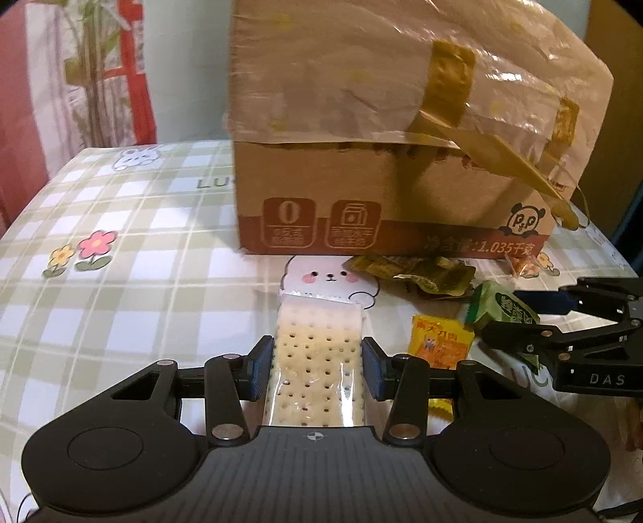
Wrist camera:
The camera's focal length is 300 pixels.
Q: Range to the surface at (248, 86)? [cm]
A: 13 centimeters.
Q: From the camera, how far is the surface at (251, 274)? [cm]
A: 21 centimeters.
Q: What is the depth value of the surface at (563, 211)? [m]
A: 0.13 meters.
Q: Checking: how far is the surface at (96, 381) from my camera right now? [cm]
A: 14 centimeters.
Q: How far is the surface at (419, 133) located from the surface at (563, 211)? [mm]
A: 99 millimeters.
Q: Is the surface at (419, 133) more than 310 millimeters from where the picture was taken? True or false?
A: False.
